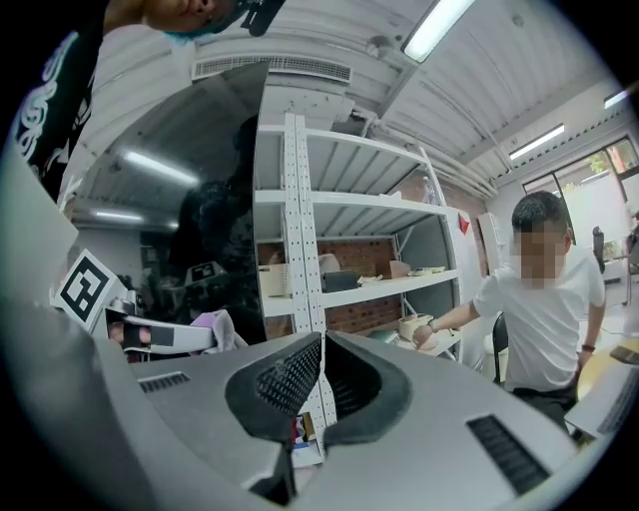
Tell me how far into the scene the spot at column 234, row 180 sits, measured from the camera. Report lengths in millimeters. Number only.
217

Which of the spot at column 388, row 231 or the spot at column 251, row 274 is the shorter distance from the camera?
spot at column 251, row 274

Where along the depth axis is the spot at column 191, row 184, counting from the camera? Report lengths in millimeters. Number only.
206

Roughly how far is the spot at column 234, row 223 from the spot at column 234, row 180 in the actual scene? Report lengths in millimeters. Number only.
77

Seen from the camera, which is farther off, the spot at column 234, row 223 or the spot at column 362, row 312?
spot at column 362, row 312

